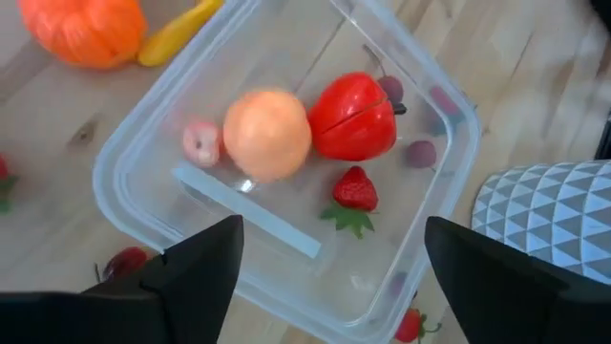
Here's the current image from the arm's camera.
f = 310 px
The estimated distance from the red strawberry located at <355, 196> to the pink ball-shaped fruit located at <421, 153> is 8 cm.
The distance between the lens and the pink ball-shaped fruit located at <421, 153> is 26 cm.
